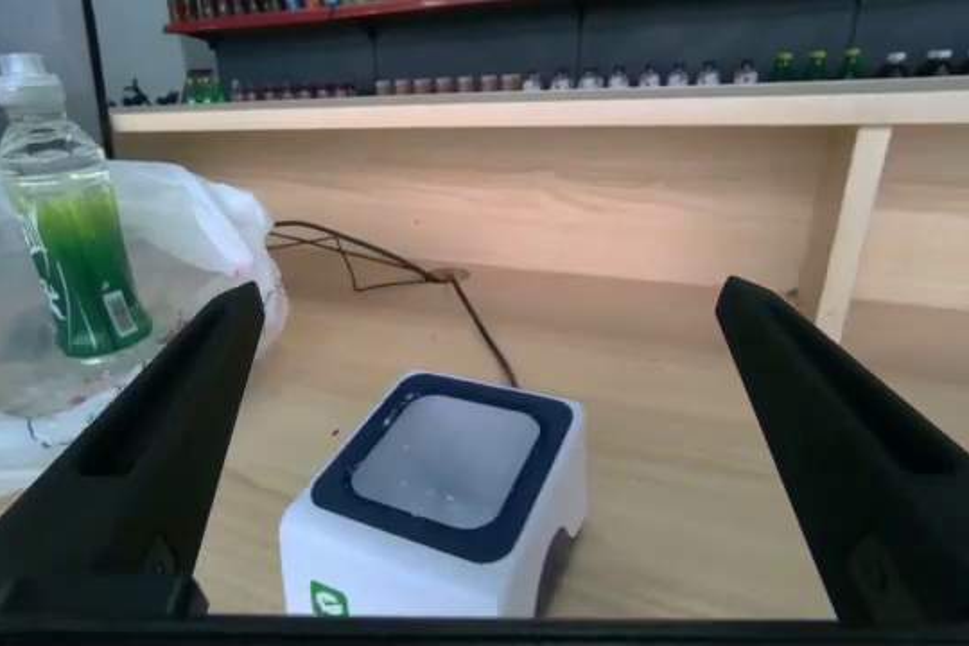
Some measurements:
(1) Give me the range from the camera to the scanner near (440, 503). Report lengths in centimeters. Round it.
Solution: 23 cm from the camera.
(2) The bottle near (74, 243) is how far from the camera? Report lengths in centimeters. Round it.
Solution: I'd say 44 cm.
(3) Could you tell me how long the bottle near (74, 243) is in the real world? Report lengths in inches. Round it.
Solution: Around 9 in long.
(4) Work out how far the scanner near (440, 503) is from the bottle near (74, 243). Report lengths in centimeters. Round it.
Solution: Estimated: 38 cm.
